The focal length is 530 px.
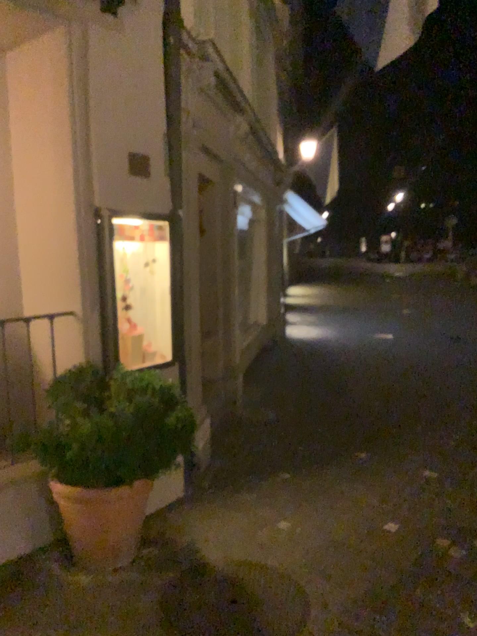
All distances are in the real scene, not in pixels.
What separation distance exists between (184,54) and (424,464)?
142 inches

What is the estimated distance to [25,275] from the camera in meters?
3.44

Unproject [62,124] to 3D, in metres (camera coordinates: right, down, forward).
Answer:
(-1.02, -1.09, 3.12)

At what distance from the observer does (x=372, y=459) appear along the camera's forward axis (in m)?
4.50

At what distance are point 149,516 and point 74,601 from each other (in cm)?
87

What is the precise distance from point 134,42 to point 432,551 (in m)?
3.47

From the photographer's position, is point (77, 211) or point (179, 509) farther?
point (179, 509)

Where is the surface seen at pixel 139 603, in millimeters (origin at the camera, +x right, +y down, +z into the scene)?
(-466, 1388, 2537)

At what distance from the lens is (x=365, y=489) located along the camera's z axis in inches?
154

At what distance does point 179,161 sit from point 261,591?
259 cm

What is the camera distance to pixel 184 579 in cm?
274

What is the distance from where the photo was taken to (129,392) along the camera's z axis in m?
2.73

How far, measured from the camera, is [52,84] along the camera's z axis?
3.13 metres

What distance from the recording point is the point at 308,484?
157 inches

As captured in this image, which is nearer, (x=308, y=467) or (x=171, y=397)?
(x=171, y=397)

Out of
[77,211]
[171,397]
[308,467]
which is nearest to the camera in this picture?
[171,397]

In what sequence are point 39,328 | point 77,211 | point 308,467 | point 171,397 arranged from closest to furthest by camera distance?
point 171,397 < point 77,211 < point 39,328 < point 308,467

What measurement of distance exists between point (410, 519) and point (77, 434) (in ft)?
7.37

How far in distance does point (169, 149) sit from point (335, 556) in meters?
2.65

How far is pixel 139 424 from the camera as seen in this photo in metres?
2.54

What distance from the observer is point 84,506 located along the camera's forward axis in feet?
8.85

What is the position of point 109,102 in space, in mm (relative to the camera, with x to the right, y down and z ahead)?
(-752, -1228, 3141)
